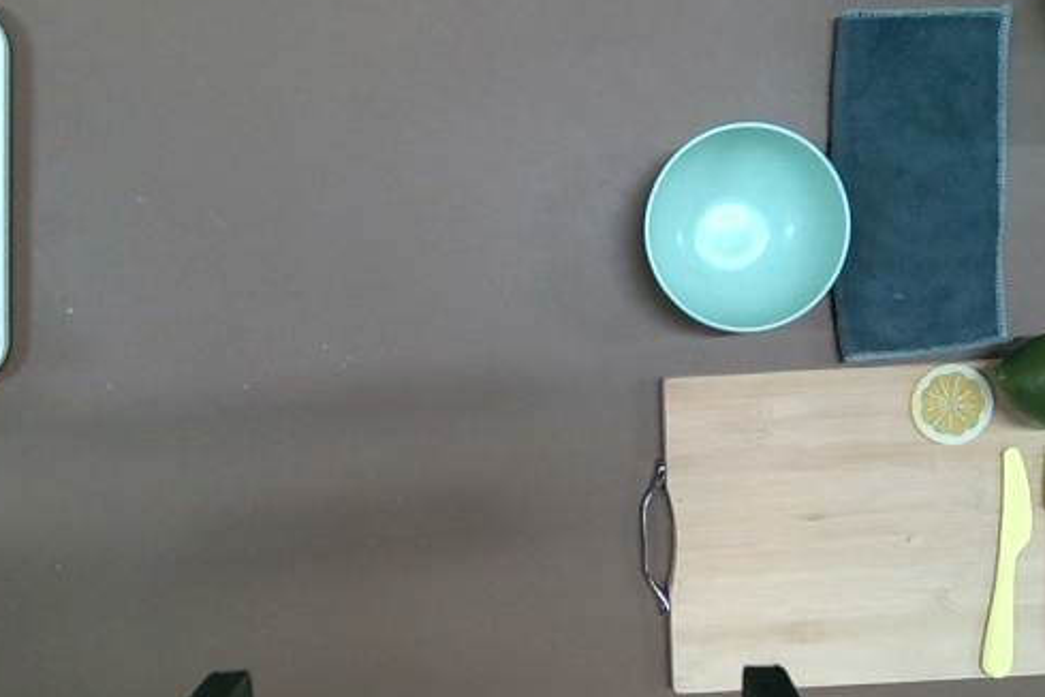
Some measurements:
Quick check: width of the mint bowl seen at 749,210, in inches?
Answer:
Approximately 5.2 in.
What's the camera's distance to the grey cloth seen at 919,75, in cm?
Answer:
Approximately 56.9 cm.
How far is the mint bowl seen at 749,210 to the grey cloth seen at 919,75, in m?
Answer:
Approximately 0.152 m.
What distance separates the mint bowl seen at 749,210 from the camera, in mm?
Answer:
Approximately 569 mm.
